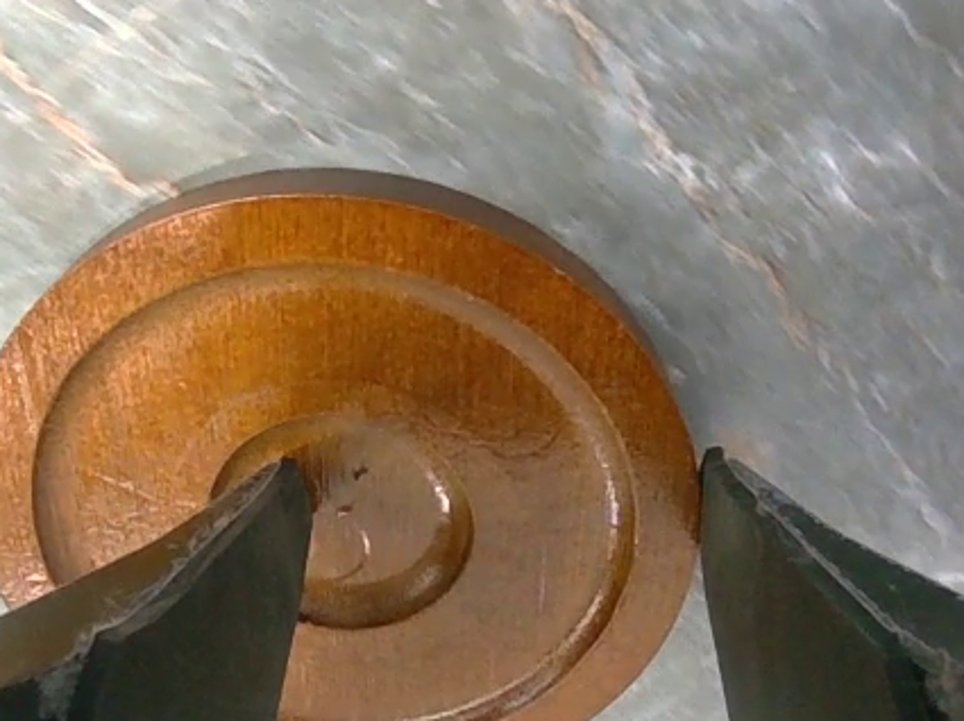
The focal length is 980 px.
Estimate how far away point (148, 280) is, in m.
0.136
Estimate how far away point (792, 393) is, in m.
0.152
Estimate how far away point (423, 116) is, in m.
0.131
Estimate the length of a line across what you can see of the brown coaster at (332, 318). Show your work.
True size: about 11.1 cm
Edges: (63, 278), (648, 663)
Apparent size = sqrt((648 - 63)^2 + (663 - 278)^2) = 700 px
